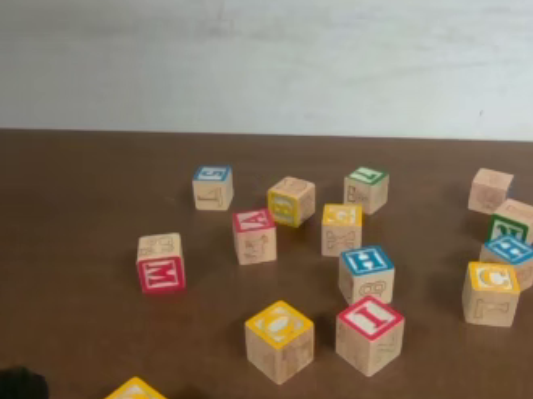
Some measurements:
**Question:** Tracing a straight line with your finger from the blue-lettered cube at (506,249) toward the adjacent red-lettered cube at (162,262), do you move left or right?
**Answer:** left

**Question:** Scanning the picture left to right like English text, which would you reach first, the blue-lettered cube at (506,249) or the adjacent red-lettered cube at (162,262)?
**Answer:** the adjacent red-lettered cube

